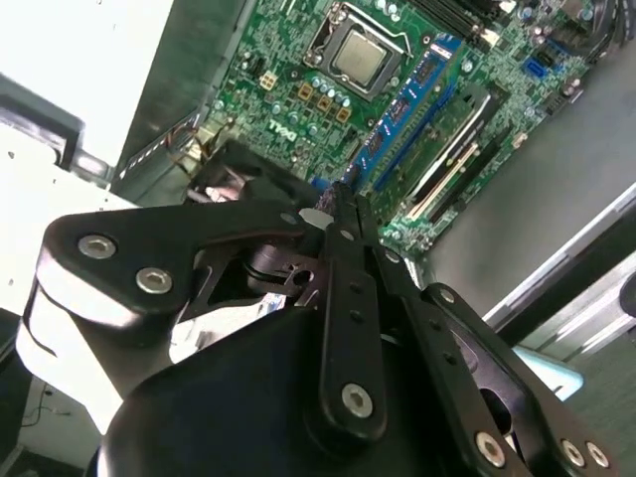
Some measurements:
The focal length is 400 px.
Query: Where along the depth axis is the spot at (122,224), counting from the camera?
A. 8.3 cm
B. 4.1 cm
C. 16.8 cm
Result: A
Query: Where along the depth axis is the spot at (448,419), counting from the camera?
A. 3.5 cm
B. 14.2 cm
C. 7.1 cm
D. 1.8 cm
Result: C
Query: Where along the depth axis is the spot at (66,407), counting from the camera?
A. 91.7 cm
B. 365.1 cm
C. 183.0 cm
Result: C
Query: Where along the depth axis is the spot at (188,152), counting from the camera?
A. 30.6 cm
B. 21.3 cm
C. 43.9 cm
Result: A
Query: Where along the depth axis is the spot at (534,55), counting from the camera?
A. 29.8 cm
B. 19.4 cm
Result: A
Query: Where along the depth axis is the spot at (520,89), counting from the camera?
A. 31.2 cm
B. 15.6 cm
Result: A
